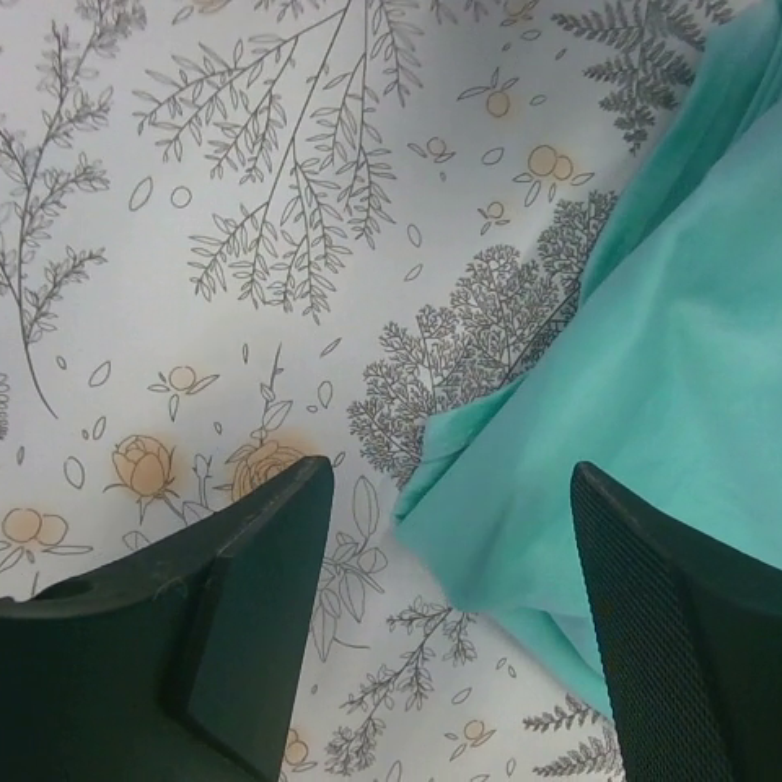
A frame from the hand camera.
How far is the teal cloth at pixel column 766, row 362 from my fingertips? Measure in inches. 5
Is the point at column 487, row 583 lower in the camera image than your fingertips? yes
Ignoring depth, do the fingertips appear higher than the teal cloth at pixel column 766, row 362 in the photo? no
